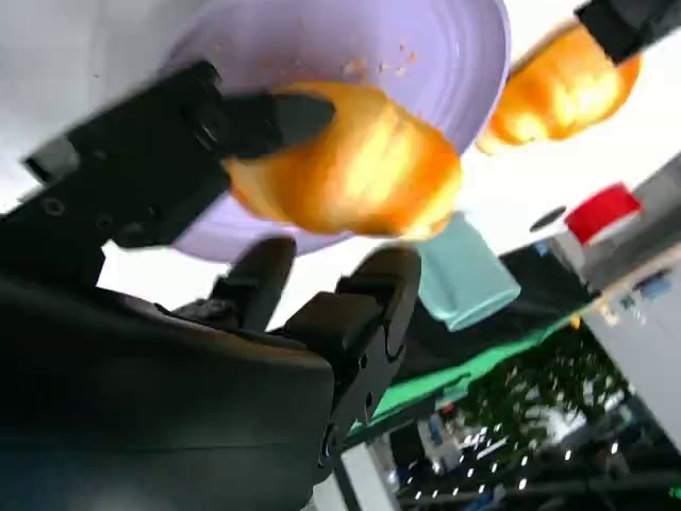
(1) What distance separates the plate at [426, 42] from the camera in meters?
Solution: 0.194 m
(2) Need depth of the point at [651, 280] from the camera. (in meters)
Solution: 1.753 m
